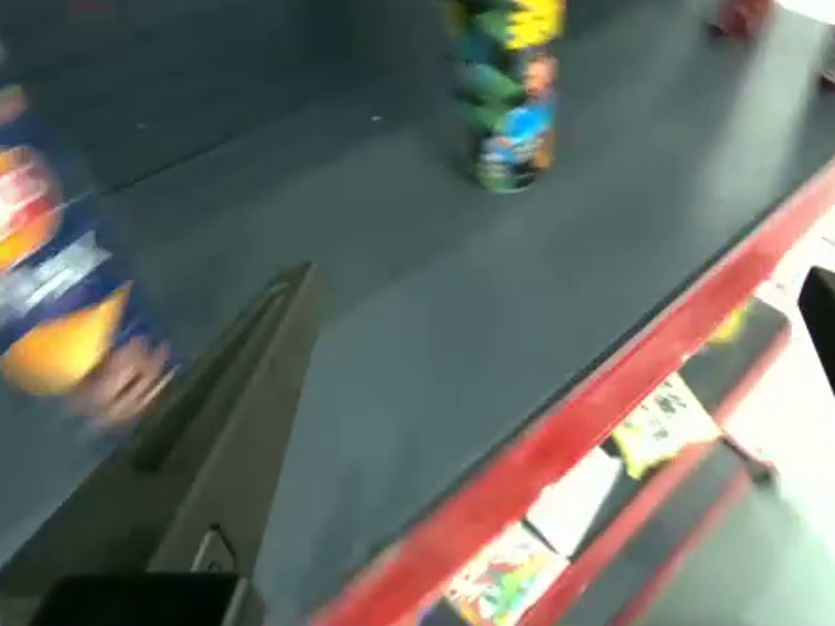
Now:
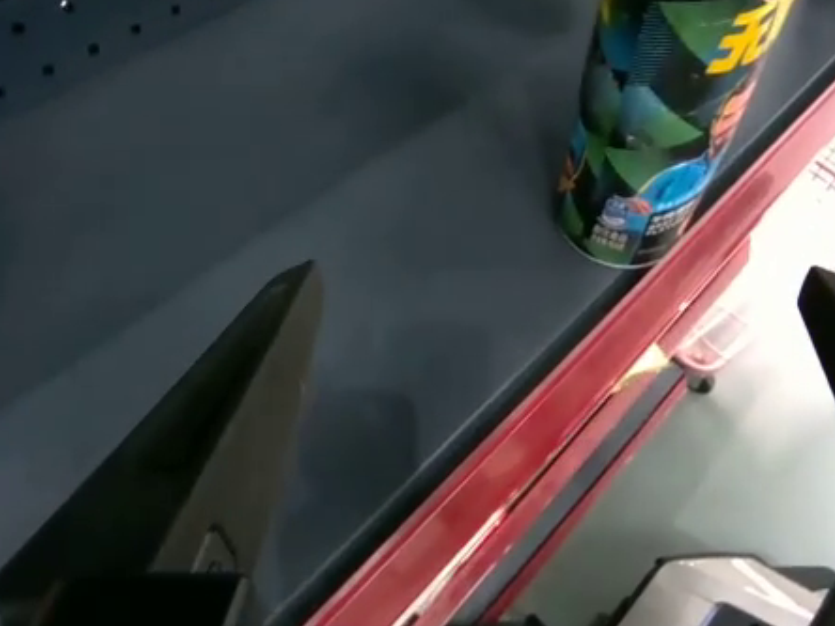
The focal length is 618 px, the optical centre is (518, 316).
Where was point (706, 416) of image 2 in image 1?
[771, 509]
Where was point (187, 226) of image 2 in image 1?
[348, 277]
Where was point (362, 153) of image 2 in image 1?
[466, 230]
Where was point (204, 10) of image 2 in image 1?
[357, 139]
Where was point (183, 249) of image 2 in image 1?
[345, 291]
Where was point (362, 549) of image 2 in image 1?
[467, 482]
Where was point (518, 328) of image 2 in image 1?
[578, 343]
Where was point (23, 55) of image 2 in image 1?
[248, 170]
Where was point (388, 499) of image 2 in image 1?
[485, 450]
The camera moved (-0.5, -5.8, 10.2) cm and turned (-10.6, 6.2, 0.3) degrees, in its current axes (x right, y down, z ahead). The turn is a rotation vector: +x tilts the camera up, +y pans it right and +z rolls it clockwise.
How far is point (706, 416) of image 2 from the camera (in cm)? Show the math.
In image 1: (771, 509)
Lens distortion: small
Corrected for the turn = (771, 509) rotated by (10.6, -6.2, -0.3) degrees = (689, 383)
Parallax in y = 383 - 416 = -33 px
Pixels from centre = 383 - 316 = 67 px
Depth = (focal length × move down - pixels from centre × move ahead) / parallax = (618 × (-5.8) - 67 × 10.2) / (-33) = (-3584.4 - 683.4) / (-33) = -4267.8 / (-33) = 129.3 cm
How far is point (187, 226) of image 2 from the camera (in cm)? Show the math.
In image 1: (348, 277)
Lens distortion: small
Corrected for the turn = (348, 277) rotated by (10.6, -6.2, -0.3) degrees = (266, 157)
Parallax in x = 266 - 187 = 79 px
Pixels from centre = 266 - 518 = -252 px
Depth = (focal length × move right - pixels from centre × move ahead) / parallax = (618 × (-0.5) - (-252) × 10.2) / 79 = (-309 - (-2570.4)) / 79 = 2261.4 / 79 = 28.6 cm
